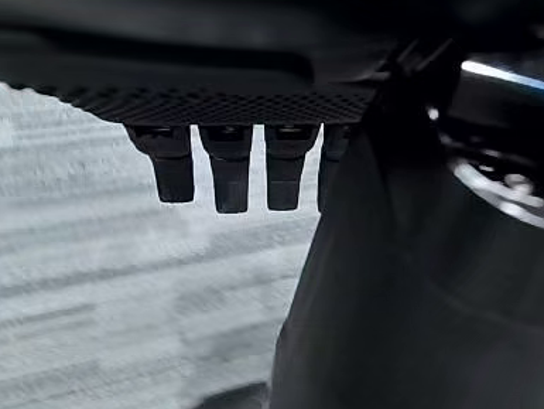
Which one's nearer, pixel [28, 358] or pixel [296, 20]? Answer: pixel [296, 20]
distance camera pixel [137, 235]
(in cm) Roughly is fine. Just the number. Answer: 60
Which is closest to the camera between pixel [331, 186] and pixel [105, 44]? Answer: pixel [105, 44]
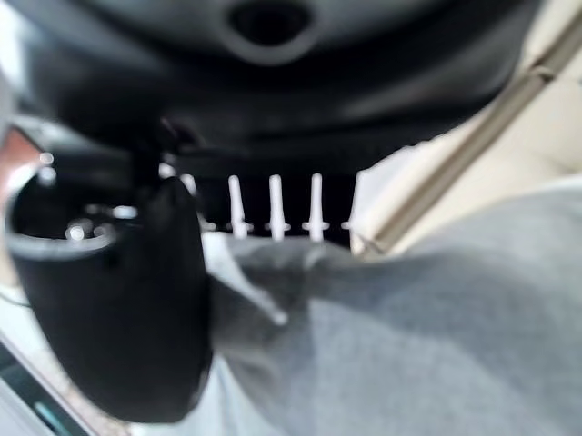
Which one's nearer, pixel [177, 262] or pixel [327, 48]? Answer: pixel [327, 48]
distance camera pixel [571, 231]
(in cm) Roughly is fine. Just the number. Answer: 8
Which is closest to the camera between pixel [470, 106] and pixel [355, 290]? Answer: pixel [470, 106]
